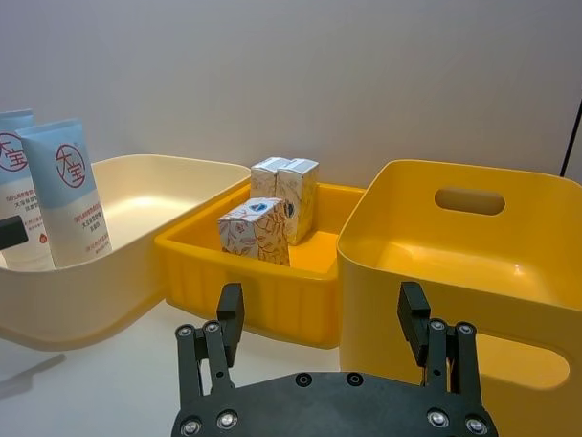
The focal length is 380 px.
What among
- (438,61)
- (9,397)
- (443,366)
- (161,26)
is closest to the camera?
(443,366)

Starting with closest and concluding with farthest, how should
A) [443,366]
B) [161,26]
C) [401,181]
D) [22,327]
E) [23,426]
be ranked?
[443,366] → [23,426] → [22,327] → [401,181] → [161,26]

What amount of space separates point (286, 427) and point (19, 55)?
31.41 inches

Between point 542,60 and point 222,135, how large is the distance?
1.355 ft

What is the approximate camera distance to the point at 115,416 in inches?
10.37

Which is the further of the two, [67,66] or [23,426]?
[67,66]

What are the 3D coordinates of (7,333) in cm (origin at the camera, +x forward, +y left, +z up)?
(33.3, 25.0, -10.2)

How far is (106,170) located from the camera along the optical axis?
594 mm

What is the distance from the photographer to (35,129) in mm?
296

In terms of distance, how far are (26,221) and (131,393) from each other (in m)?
0.23

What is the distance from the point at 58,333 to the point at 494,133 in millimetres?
488

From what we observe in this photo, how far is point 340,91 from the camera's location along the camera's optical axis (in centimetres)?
48.1

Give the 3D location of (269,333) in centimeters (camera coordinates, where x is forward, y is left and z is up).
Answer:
(34.0, 1.9, -10.3)

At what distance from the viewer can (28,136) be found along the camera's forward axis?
0.29 m

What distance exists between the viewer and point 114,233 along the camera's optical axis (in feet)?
1.74

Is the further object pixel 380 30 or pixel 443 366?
pixel 380 30

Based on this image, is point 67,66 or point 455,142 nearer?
point 455,142

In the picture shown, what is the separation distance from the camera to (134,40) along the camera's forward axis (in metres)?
0.56

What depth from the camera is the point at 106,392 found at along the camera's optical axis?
0.28 meters

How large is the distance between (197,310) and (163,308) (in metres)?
0.04

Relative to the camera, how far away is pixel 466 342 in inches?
5.49

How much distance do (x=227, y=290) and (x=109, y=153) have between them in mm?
601

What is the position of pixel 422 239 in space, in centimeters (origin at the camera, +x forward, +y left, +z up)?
(49.2, -17.4, -2.7)
